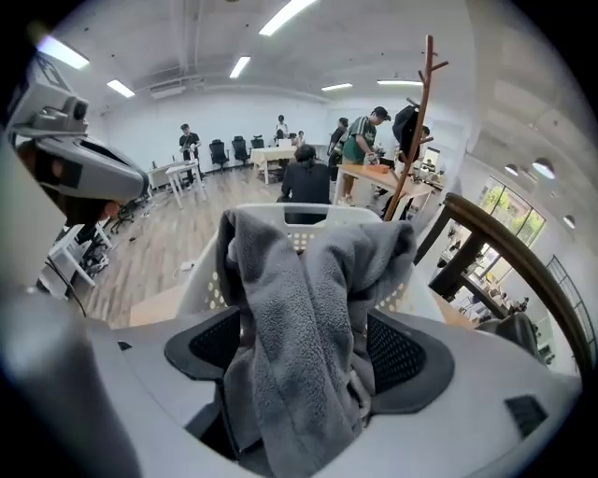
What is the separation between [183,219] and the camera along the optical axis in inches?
82.48

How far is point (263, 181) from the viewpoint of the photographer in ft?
11.168

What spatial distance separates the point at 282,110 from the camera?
3.640 m

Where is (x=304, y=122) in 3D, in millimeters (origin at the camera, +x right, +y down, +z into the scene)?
(107, -4061, 4118)

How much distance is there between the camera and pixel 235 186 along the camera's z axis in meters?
3.127

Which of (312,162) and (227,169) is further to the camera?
(227,169)

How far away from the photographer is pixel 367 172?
149.1cm

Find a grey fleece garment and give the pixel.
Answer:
(308, 307)

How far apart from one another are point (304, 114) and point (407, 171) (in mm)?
5236

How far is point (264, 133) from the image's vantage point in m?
3.873

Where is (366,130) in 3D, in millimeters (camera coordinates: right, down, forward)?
(889, -1474, 1534)

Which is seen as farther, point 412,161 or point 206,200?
point 206,200

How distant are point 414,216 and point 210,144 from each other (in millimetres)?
5114

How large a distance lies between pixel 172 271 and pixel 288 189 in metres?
1.696

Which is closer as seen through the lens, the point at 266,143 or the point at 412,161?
the point at 412,161

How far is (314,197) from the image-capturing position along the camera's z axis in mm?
1245

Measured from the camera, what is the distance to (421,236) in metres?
1.793

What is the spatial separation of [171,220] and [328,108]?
5.718m
